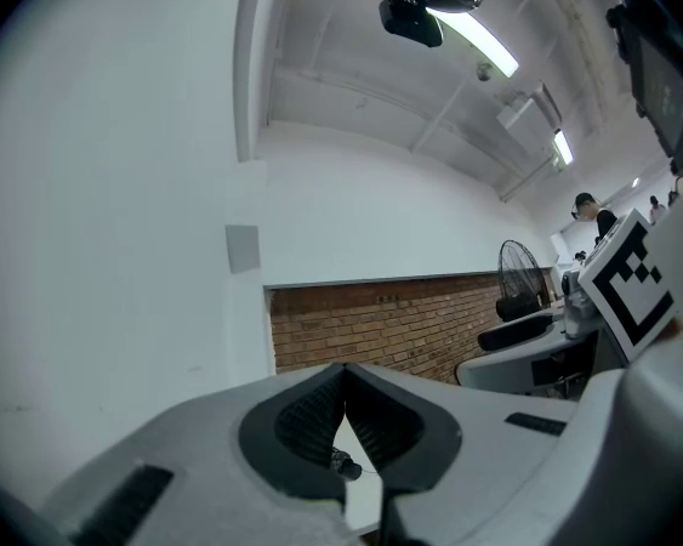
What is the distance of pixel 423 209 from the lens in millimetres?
1594

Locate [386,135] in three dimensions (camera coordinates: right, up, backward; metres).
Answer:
(0.530, 1.632, -1.819)

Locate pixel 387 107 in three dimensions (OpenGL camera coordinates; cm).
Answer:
(48.5, 175.0, -149.4)

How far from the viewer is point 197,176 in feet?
1.365

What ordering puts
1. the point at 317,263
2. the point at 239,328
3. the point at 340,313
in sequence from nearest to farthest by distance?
the point at 239,328
the point at 317,263
the point at 340,313

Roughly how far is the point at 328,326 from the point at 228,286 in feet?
1.974

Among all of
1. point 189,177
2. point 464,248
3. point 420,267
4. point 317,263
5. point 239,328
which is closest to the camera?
point 189,177

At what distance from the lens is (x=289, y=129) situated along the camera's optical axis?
1.474 meters

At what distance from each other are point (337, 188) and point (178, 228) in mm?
1179

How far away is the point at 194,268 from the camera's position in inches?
17.10

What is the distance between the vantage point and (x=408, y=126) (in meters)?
1.724

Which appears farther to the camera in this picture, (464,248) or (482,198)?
(482,198)

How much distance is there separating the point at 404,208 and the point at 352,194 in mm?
492

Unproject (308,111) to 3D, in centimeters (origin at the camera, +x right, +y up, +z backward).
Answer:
(-32.9, 162.6, -145.2)

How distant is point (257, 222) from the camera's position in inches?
30.94

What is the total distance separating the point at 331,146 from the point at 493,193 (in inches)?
124.53

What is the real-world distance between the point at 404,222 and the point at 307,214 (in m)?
0.788

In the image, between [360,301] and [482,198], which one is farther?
[482,198]

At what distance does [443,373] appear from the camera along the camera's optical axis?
117.6 centimetres

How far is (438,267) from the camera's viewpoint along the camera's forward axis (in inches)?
53.66

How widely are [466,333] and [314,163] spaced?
6.454ft

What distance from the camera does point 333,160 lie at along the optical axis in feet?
4.765

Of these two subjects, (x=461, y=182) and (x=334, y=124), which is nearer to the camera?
(x=334, y=124)
